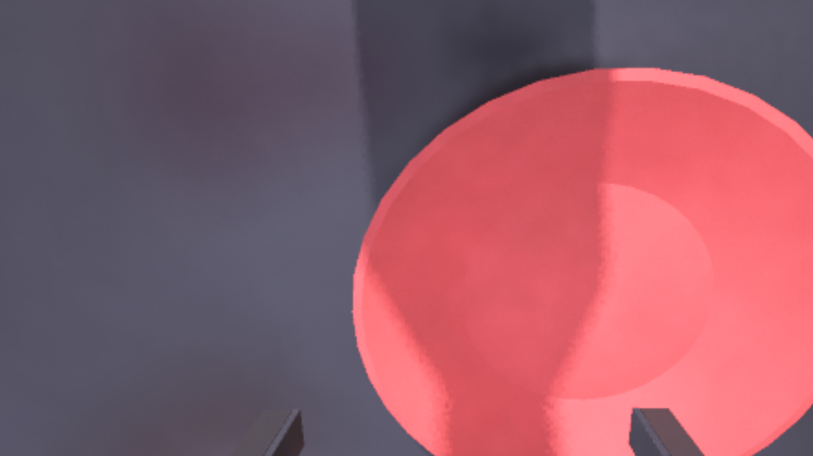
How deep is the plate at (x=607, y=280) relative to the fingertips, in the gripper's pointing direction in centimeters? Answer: 5.9 cm
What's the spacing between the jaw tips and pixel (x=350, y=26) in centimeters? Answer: 12.0 cm
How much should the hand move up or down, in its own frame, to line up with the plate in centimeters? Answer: up by 1.8 cm
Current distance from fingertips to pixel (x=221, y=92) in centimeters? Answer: 13.0 cm
